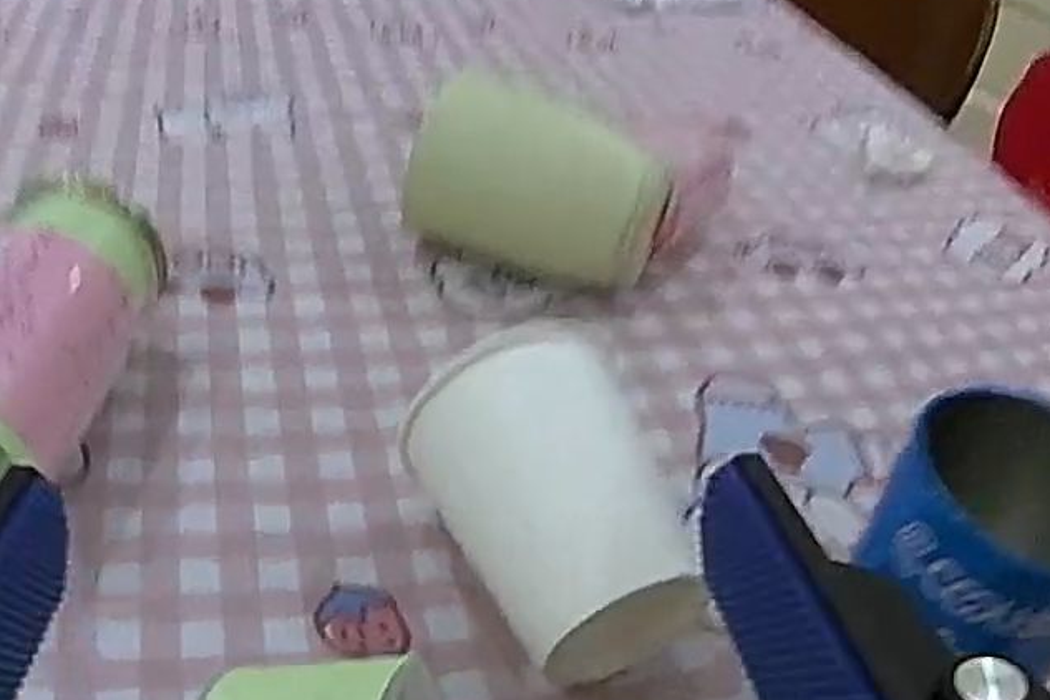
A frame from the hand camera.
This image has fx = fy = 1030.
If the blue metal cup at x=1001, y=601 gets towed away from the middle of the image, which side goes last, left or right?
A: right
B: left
B
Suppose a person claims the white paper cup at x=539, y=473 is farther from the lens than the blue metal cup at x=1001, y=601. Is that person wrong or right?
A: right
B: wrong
A
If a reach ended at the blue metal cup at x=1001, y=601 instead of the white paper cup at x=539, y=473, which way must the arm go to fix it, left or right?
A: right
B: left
B
